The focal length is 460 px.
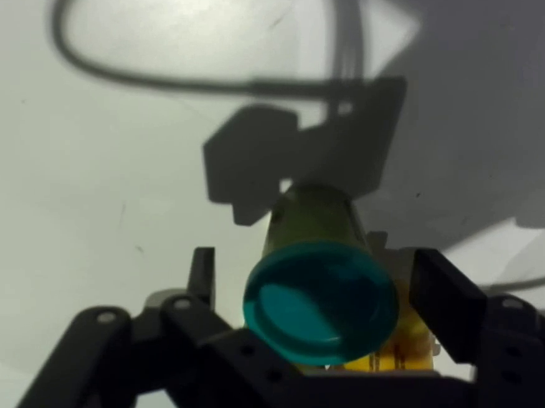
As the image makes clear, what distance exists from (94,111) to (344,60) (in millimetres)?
98

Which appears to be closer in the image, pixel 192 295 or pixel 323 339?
pixel 192 295

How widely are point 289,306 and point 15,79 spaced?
137 millimetres

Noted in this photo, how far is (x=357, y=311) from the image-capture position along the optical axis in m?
0.155

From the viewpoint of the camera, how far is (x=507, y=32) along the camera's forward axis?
0.159 m

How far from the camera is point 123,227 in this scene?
209 millimetres

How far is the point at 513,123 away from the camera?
0.576 ft

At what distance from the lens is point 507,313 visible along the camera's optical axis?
12.1 centimetres

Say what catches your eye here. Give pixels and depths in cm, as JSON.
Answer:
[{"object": "teal-lidded cup", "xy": [317, 310], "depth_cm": 15.8}]

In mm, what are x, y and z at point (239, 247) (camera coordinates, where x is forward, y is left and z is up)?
(212, 16, -20)

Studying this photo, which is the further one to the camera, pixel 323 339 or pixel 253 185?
pixel 253 185

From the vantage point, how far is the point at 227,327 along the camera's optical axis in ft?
0.358

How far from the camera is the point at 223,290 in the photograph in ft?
0.744

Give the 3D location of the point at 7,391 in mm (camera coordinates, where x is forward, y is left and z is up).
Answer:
(287, 175, -125)

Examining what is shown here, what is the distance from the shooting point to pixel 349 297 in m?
0.153

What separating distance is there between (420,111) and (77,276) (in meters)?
0.179

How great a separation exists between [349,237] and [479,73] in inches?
2.90
